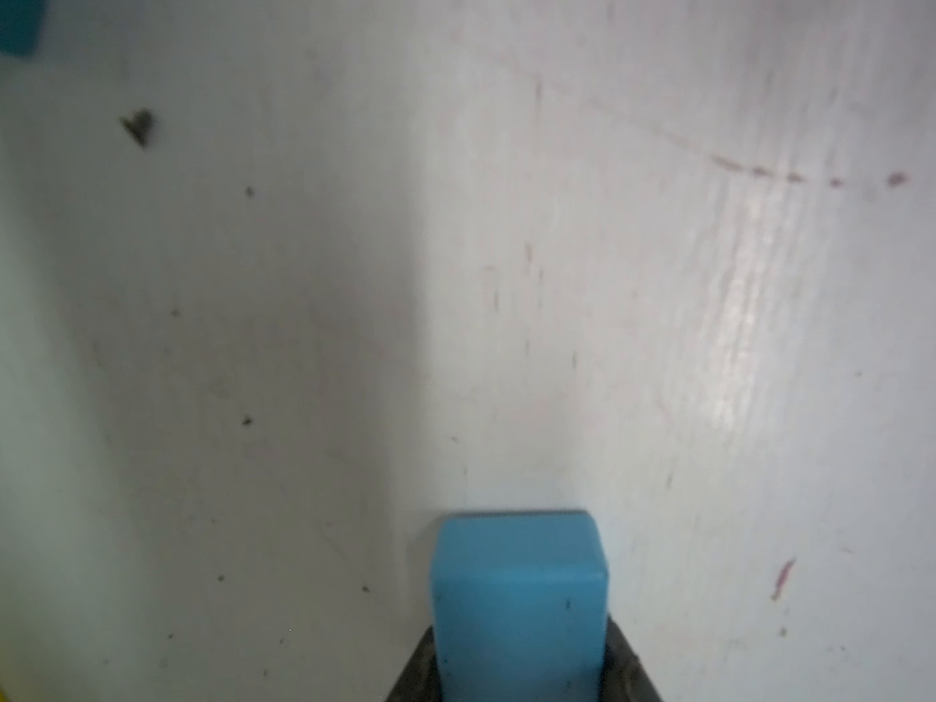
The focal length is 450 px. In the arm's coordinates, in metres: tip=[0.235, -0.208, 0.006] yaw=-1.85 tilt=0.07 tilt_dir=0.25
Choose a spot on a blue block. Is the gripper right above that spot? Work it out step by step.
Blue block: pixel (517, 568)
Where the gripper would land: (526, 645)
Gap right in the image ≈ -0.001 m
Gap up in the image ≈ 0.032 m
Image right, in the arm's axes = (cos(yaw), sin(yaw)) = (cos(-1.85), sin(-1.85)) = (-0.276, -0.961)
Image up, in the arm's axes = (-sin(yaw), cos(yaw)) = (0.961, -0.276)
Move = gap right · image right + gap up · image up = -0.001 · (-0.276, -0.961) + 0.032 · (0.961, -0.276) = (0.031, -0.008) m
Goal = tip + move = (0.235, -0.208) + (0.031, -0.008) = (0.266, -0.216) m
Distance to move = √(0.031² + (-0.008)²) = 0.032 m
Lined up (within 0.02 m)? 0.032 ≥ 0.02, so no
